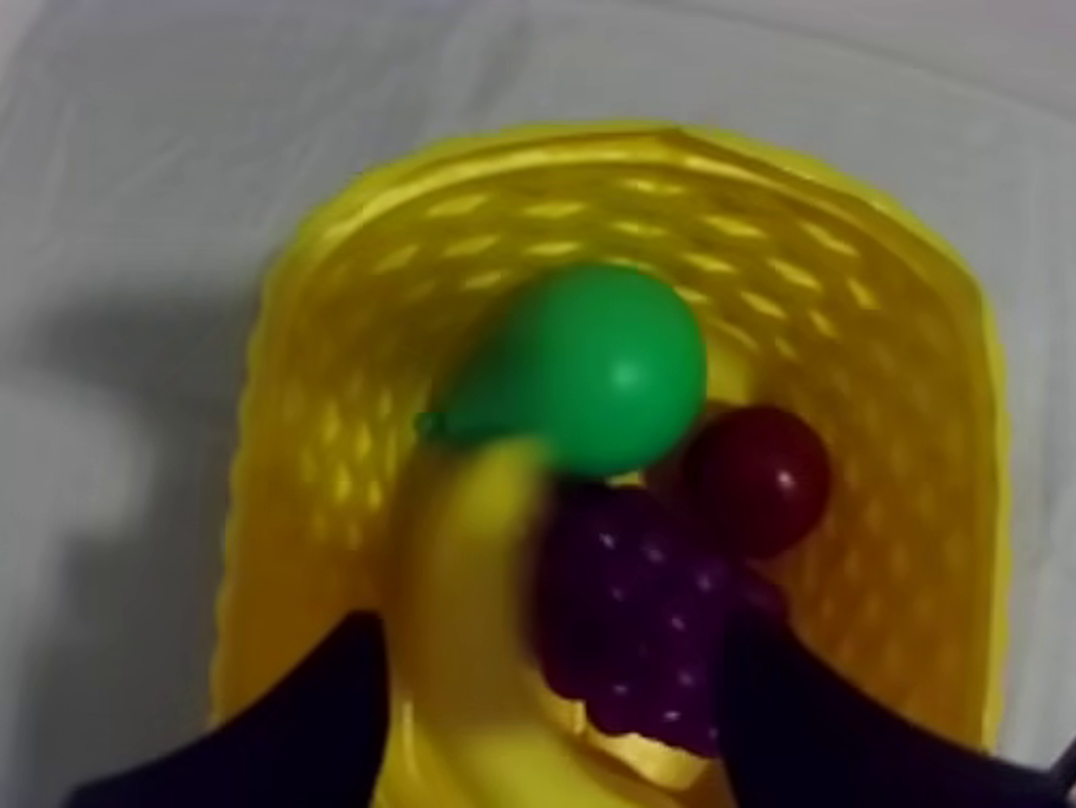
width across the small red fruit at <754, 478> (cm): 5
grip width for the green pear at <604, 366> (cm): 8
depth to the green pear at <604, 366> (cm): 26
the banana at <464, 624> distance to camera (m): 0.25
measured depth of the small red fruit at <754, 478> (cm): 27
